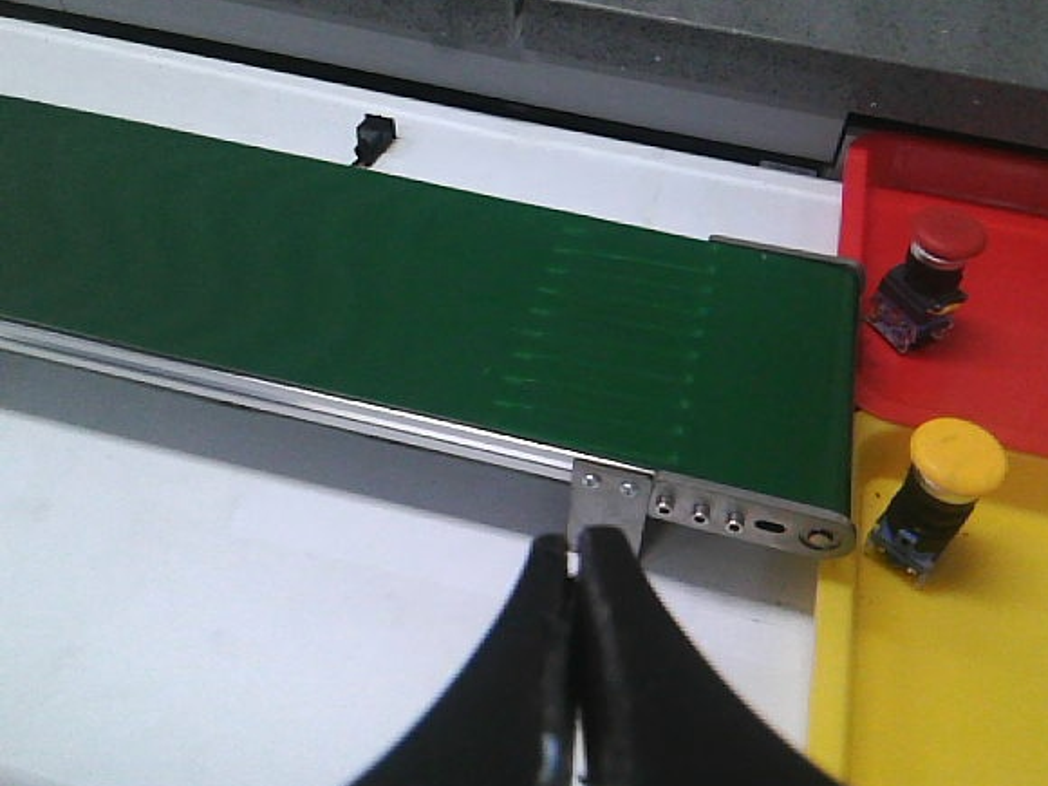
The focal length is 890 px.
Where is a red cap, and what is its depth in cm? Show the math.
Location: (945, 233)
Edges: (913, 234), (985, 234)
Size in the image = 985 - 913 = 72 px
Real size ~ 3.5 cm
Distance = focal length * real size / size in the image = 890 * 3.5 / 72 = 43.3 cm
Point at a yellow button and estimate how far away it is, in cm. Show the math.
Location: (962, 461)
Edges: (939, 418), (977, 495)
Size in the image = sqrt((977 - 939)**2 + (495 - 418)**2) = 86 px
Real size ~ 3.6 cm
Distance = focal length * real size / size in the image = 890 * 3.6 / 86 = 37.3 cm
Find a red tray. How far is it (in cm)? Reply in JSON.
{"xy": [1045, 360], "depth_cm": 49.9}
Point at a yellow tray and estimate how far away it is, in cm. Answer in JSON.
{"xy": [989, 687], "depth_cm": 37.1}
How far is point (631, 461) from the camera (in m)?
0.357
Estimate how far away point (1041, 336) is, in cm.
51.1
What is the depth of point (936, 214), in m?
0.459
